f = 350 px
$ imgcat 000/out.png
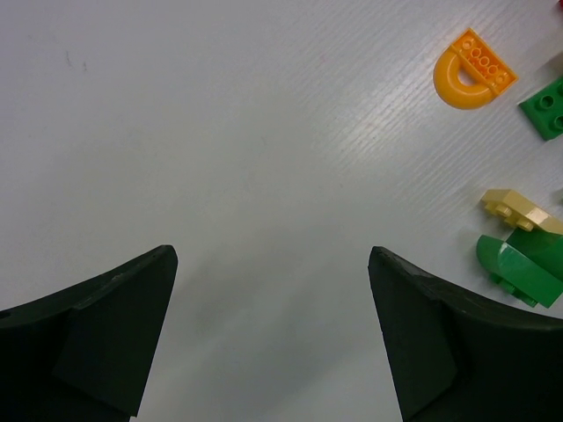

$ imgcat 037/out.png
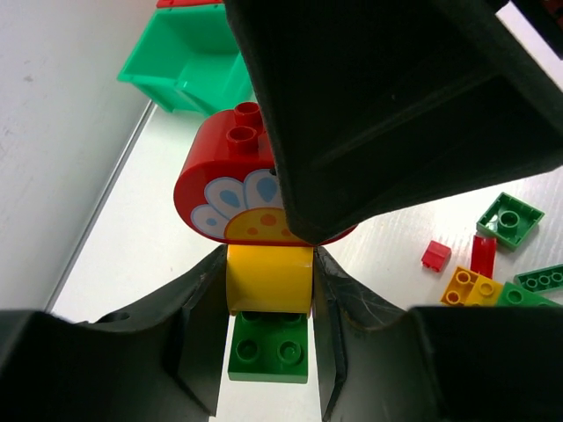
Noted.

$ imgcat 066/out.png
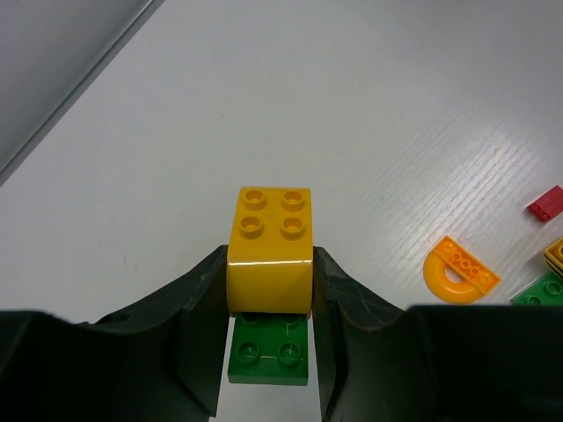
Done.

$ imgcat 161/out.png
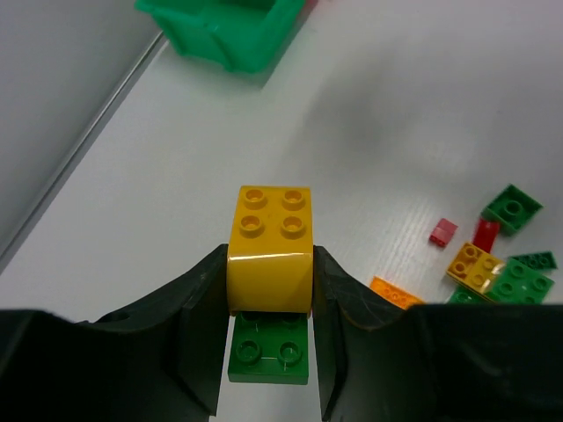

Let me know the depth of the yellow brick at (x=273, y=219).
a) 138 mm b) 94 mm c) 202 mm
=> a
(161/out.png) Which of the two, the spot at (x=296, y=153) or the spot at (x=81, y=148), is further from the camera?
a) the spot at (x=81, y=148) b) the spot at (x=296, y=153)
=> a
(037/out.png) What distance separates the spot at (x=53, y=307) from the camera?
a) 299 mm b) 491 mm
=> b
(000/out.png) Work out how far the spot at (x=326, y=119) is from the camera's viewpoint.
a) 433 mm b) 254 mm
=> b
